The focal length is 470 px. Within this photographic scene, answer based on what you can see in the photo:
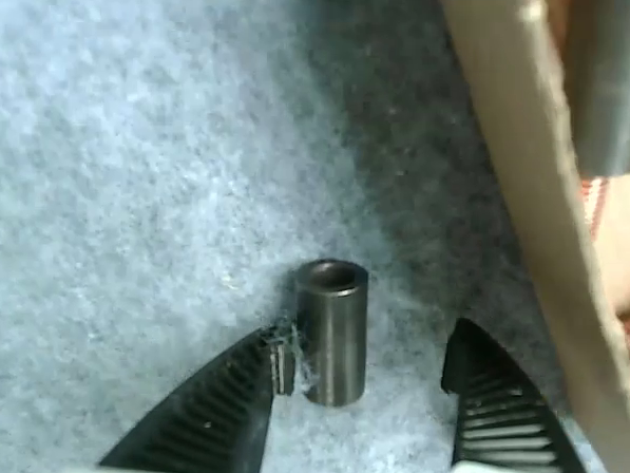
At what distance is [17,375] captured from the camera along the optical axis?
0.139 metres

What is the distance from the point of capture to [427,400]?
0.445ft

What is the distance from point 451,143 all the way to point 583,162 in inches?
1.05

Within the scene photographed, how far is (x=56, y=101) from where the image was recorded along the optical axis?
0.107m

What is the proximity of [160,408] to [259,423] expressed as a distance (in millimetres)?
21

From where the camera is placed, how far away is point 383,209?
0.371 ft

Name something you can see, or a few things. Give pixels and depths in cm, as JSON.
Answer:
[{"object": "short dark sleeve", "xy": [330, 345], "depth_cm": 10.9}]

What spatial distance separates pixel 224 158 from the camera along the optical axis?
0.110m

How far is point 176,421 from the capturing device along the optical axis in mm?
88

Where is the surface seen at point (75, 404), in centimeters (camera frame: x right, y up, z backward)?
(-7.0, -5.0, -14.3)

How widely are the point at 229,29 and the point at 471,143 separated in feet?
0.187

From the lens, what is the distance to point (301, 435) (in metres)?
0.143

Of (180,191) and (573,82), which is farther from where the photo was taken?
(180,191)

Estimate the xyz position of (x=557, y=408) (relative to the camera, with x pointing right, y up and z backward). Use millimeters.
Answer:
(70, -50, -135)

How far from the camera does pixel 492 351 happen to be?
106 millimetres

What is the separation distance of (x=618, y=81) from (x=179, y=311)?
111mm
